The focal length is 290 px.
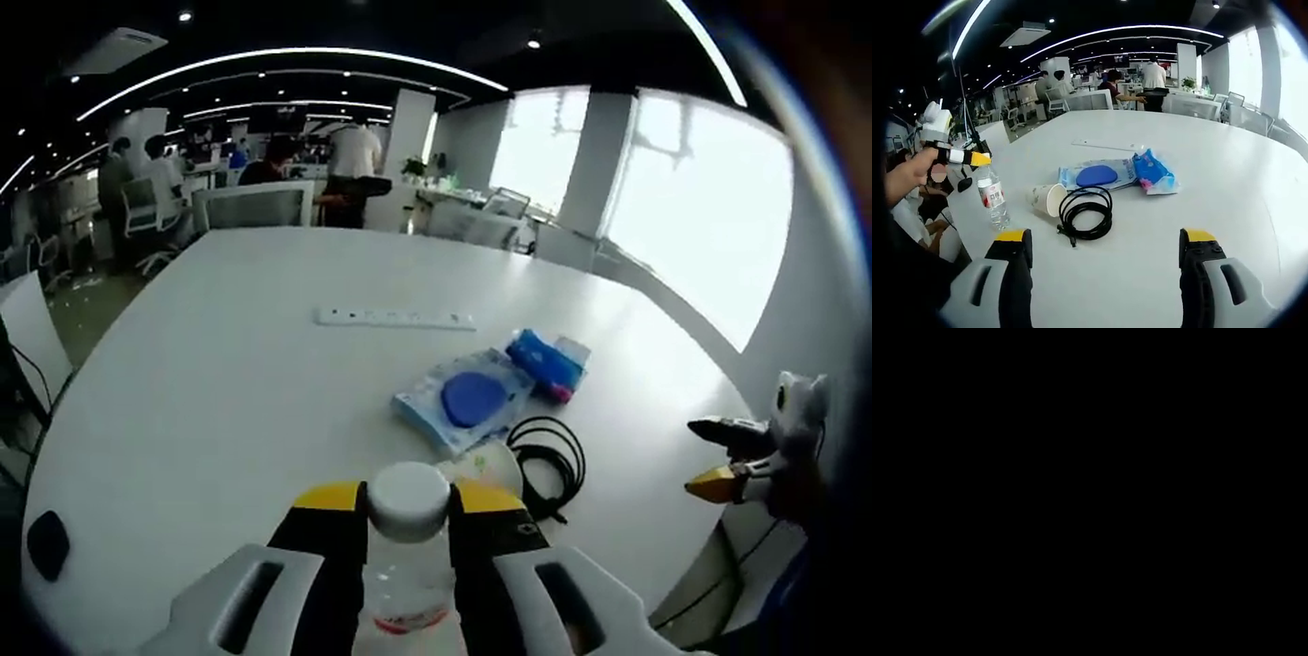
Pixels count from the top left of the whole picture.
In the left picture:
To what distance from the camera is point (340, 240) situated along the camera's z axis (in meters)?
0.783

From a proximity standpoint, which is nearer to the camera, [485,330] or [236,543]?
[236,543]

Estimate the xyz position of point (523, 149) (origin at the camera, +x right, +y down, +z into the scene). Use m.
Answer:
(1.475, -2.856, 3.226)

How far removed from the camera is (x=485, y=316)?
0.560 m

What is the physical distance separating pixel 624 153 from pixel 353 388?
123.64 inches

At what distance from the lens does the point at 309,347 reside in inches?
15.90

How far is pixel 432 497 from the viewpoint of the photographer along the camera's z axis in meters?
0.092

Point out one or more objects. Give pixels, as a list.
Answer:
- water bottle (406, 547)

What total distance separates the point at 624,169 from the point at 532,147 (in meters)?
1.651

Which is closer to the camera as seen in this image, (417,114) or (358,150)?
(358,150)

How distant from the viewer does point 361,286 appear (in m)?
0.573

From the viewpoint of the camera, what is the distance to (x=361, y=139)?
239.6 centimetres

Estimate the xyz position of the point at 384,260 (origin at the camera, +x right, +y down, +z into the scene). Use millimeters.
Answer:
(-90, -215, 696)

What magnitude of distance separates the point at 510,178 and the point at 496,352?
4241 millimetres

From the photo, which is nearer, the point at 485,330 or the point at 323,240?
the point at 485,330

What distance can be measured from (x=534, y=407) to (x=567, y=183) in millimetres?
3288

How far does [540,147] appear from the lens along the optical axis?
115.34 inches

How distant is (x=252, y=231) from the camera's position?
794mm
